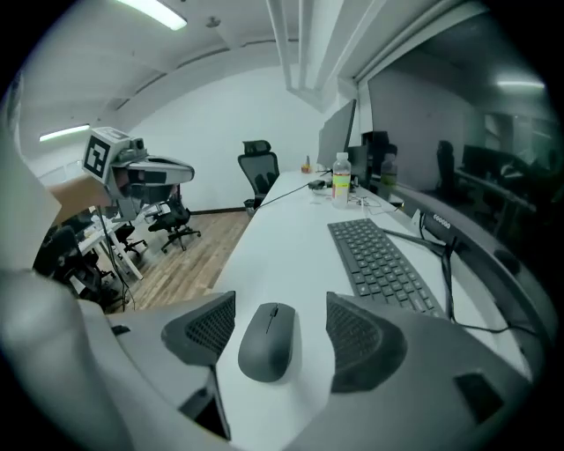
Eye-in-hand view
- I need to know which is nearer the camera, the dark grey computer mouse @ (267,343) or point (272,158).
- the dark grey computer mouse @ (267,343)
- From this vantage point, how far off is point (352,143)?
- 113 cm
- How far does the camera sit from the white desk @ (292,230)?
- 39 cm
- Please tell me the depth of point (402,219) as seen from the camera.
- 36 cm
